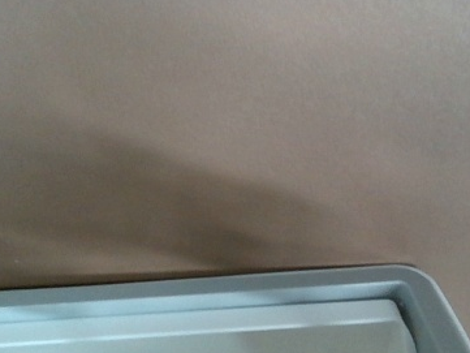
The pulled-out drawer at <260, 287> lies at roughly 20 centimeters from the camera.
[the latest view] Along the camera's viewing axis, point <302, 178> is 19 centimeters out.
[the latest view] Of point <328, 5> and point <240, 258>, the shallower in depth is point <328, 5>.
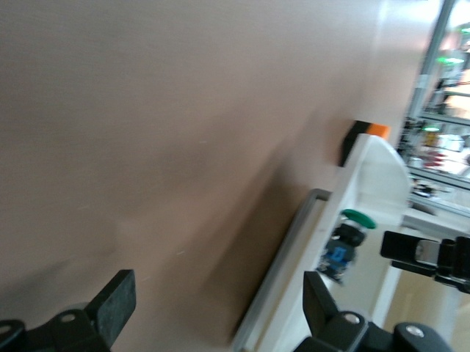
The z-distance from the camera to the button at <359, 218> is 31 centimeters.
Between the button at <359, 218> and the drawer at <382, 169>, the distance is 7 centimeters.
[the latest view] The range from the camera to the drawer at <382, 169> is 34 centimeters.
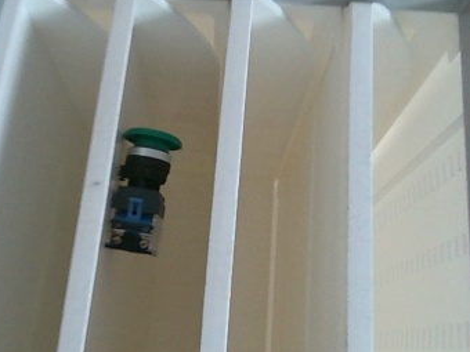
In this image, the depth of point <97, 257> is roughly 26 centimeters.
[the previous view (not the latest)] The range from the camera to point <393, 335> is 10 centimeters.
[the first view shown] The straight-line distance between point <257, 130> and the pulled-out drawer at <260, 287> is 6 centimeters.
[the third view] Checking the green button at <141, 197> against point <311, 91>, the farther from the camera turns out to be point <311, 91>.
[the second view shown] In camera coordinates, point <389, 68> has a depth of 69 centimeters.
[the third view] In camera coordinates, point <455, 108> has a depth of 32 centimeters.
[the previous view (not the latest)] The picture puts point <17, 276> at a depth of 14 centimeters.
